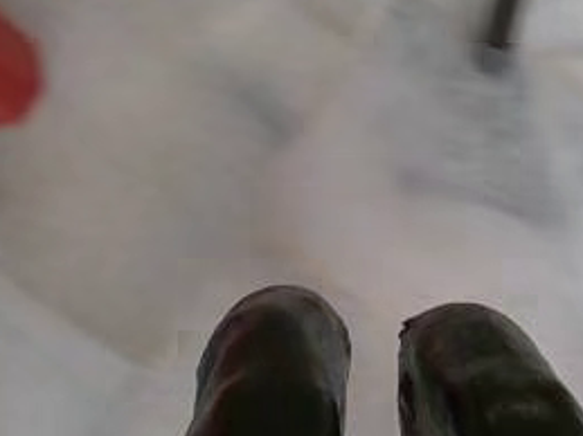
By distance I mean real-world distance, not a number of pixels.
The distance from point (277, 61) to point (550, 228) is two hundred twenty-nine millimetres.
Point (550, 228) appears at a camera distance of six hundred thirty-two millimetres.
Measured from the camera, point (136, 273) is six hundred fifty-nine millimetres away.
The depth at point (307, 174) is six hundred fifty-three millimetres.
